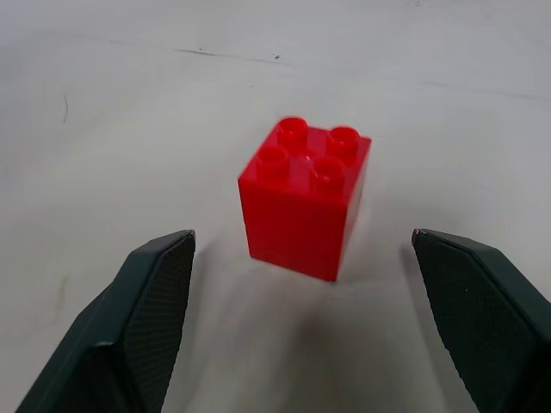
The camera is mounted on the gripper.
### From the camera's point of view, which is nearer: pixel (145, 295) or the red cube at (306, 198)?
pixel (145, 295)

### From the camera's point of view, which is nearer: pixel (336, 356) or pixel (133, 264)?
pixel (133, 264)

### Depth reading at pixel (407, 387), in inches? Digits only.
3.4

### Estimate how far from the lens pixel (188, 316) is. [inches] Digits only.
4.0

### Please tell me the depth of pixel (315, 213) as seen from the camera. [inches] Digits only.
3.5

